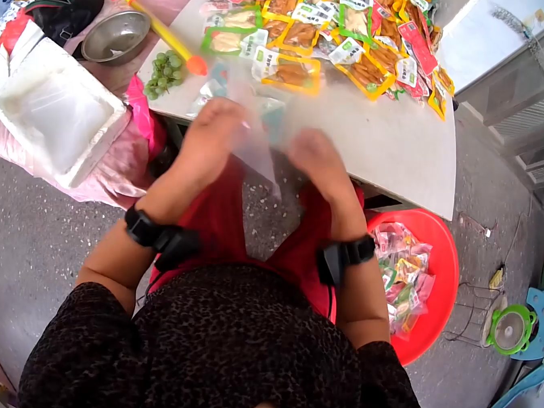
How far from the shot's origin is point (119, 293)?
0.250 metres

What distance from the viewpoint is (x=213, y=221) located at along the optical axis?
44.0 centimetres

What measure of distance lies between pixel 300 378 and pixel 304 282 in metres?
0.269

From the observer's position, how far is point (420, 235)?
992mm

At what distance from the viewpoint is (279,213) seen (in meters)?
0.911

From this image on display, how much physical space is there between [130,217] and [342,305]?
32.1cm

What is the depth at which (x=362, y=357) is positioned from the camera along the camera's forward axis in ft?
0.788

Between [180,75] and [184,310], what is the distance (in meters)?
0.421

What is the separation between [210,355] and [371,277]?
25.4 cm

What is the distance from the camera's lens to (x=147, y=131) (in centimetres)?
43.3

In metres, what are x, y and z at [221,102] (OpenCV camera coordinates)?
(-0.055, -0.115, 0.258)

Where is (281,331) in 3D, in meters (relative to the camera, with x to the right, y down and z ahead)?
(0.013, 0.134, 0.237)

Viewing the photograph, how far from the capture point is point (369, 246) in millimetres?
335

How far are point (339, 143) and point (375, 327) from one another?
337 mm

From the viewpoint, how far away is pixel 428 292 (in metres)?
0.912

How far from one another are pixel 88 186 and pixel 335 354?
0.548m

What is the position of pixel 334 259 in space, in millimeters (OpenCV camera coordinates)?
(85, 74, 324)

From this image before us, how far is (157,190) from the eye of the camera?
0.256 m
